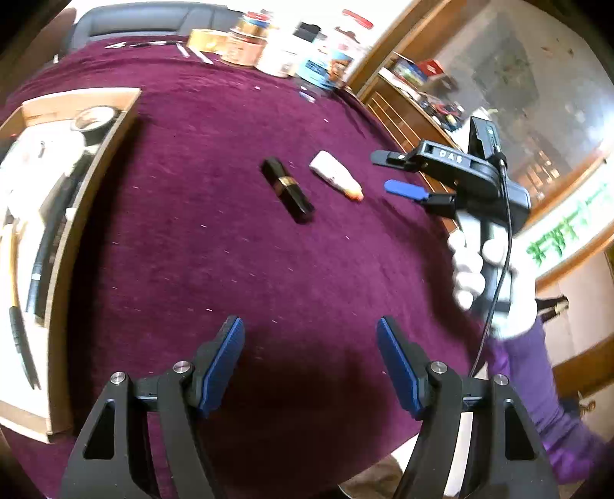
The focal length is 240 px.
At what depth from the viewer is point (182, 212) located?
0.530 feet

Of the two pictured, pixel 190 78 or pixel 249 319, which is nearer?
pixel 249 319

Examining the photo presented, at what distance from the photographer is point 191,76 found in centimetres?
26.4

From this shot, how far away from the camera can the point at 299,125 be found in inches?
12.62

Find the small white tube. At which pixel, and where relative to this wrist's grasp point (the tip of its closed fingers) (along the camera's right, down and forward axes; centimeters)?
[335,175], offset (3.2, -13.3, 13.3)

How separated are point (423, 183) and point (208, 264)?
1.394 feet

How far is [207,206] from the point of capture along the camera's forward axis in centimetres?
17.6

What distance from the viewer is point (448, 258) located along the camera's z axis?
357mm

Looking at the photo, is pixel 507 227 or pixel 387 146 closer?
pixel 507 227

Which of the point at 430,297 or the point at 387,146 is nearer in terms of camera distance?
the point at 430,297

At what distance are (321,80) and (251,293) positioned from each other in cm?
47.9

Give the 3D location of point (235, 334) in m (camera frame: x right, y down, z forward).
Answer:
(-0.033, 0.034, 0.100)

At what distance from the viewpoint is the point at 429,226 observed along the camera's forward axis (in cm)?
36.9

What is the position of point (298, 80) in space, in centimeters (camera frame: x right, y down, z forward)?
(-2.1, -39.7, 41.5)

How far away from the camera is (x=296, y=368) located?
149 millimetres

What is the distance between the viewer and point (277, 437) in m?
0.118

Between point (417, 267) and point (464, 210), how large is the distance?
115mm

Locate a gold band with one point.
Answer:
[287,180]

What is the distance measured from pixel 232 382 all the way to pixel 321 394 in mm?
64
